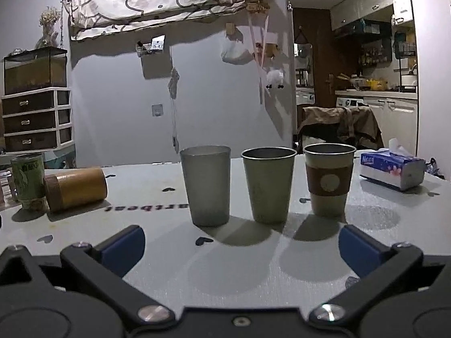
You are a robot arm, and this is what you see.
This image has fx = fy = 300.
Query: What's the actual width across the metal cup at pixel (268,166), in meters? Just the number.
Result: 0.062
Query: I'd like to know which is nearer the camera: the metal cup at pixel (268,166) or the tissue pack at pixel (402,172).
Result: metal cup
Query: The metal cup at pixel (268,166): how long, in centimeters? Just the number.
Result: 12.1
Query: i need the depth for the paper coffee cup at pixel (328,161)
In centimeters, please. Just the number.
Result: 41.9
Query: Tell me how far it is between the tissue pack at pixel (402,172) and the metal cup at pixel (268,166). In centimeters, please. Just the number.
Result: 27.8
